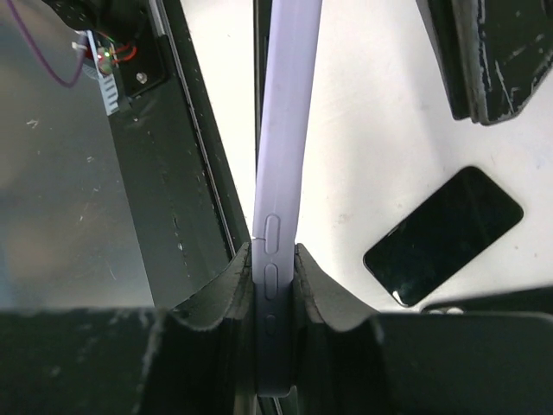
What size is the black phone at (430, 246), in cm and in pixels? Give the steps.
Physical span: about 14.4 cm
Edges: (384, 286), (499, 188)
Apparent span = sqrt((499 - 384)^2 + (286 - 188)^2) = 151 px
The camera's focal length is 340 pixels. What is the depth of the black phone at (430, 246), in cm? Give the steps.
Distance from the camera = focal length * physical span / apparent span = 340 * 14.4 / 151 = 32.4 cm
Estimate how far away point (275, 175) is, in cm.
9.4
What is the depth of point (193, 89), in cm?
44.2
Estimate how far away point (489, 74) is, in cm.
11.5
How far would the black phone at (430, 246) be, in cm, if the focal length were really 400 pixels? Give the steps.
Distance from the camera = focal length * physical span / apparent span = 400 * 14.4 / 151 = 38.1 cm
